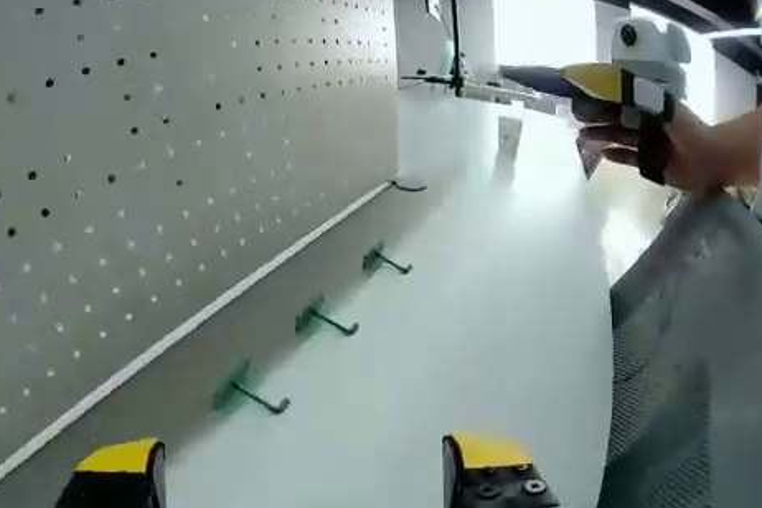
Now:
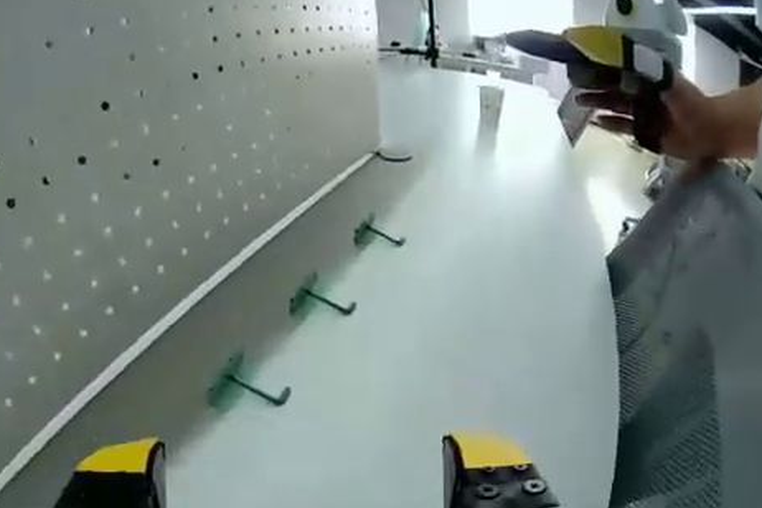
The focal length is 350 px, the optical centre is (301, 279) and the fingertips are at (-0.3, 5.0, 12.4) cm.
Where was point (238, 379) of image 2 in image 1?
[242, 388]
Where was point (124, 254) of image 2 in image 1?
[145, 266]
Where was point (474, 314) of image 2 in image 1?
[475, 339]
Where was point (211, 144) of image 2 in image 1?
[232, 169]
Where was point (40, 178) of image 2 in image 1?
[72, 192]
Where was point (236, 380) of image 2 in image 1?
[240, 388]
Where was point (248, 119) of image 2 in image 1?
[267, 147]
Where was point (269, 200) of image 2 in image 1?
[285, 224]
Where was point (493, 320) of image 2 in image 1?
[494, 346]
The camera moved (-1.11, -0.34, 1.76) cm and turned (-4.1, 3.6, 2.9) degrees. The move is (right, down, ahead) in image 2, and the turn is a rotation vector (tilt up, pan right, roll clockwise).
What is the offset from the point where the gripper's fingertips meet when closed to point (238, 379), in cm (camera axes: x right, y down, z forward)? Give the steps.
Match in image 1: (242, 388)
Lens distortion: too large to triangulate
Estimated depth ~ 21.8 cm
Right of the camera ~ -4.0 cm
Down from the camera ~ 6.5 cm
From the fingertips = (right, down, depth) - fingertips = (-4.0, 6.5, 21.8) - (-0.3, 5.0, 12.4) = (-3.7, 1.5, 9.4) cm
Would the fingertips close on that exact spot? no
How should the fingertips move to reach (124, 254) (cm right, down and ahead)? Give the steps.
Match in image 1: (145, 266)
Lens distortion: too large to triangulate
Estimated depth ~ 22.1 cm
Right of the camera ~ -12.3 cm
Down from the camera ~ -1.7 cm
From the fingertips = (right, down, depth) - fingertips = (-12.3, -1.7, 22.1) - (-0.3, 5.0, 12.4) = (-12.0, -6.7, 9.7) cm
Would the fingertips close on that exact spot? no
